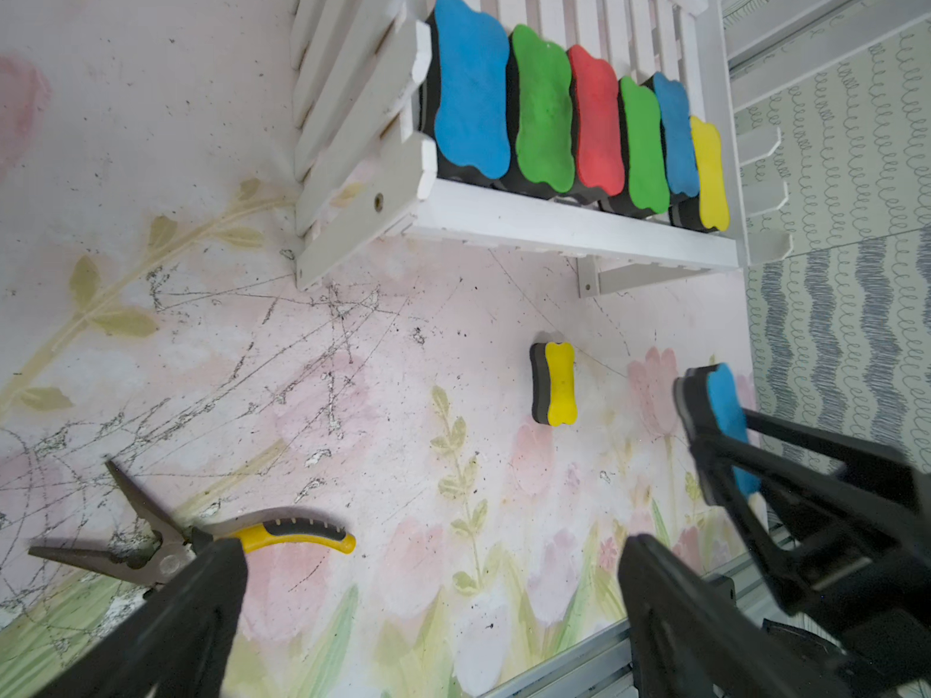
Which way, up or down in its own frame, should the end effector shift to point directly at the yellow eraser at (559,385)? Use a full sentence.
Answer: To aim directly at the yellow eraser at (559,385), the end effector must shift, in its own frame, down.
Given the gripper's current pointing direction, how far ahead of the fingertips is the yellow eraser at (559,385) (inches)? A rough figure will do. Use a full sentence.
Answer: The along-axis distance from the fingertips to the yellow eraser at (559,385) works out to 9 in.
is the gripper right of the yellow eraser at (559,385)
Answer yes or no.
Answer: no
